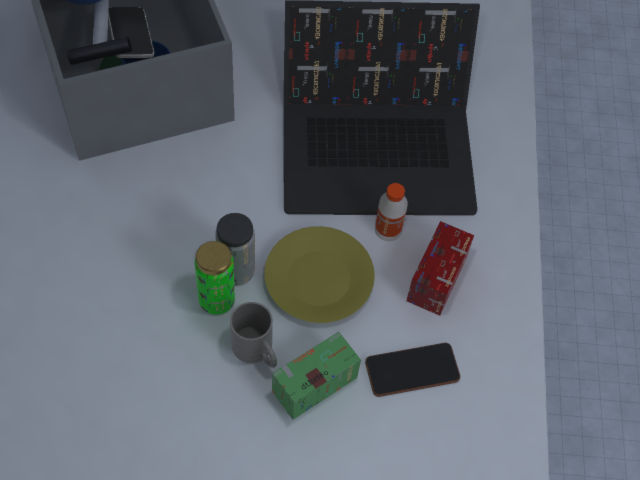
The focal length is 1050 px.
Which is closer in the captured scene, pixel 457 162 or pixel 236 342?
pixel 236 342

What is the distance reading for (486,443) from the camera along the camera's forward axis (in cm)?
168.8

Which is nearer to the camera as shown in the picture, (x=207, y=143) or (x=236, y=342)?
(x=236, y=342)

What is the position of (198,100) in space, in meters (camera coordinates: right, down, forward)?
(-0.221, -0.254, 1.903)

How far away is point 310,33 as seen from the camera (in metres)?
1.909

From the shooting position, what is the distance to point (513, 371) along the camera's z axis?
69.11 inches

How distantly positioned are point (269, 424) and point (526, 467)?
0.416 metres

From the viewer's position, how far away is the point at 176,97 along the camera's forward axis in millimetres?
1874

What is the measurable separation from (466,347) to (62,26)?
1.023 metres

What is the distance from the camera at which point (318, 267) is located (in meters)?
1.834

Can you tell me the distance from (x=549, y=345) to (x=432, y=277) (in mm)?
1186

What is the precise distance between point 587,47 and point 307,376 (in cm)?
211.5

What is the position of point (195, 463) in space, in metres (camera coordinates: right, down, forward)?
(-0.196, 0.352, 1.648)

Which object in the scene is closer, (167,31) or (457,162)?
(457,162)

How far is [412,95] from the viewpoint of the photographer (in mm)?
1994

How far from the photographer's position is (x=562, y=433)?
8.868 ft

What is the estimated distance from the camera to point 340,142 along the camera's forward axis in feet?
6.440
